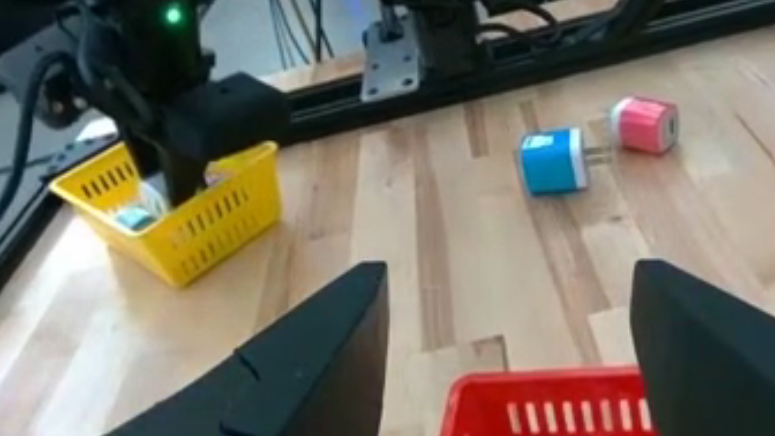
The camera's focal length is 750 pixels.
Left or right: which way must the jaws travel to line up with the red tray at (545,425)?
The answer is right.
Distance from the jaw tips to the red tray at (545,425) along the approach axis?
13.2 cm in the pointing direction.
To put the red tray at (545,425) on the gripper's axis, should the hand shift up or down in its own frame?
You'd move down.
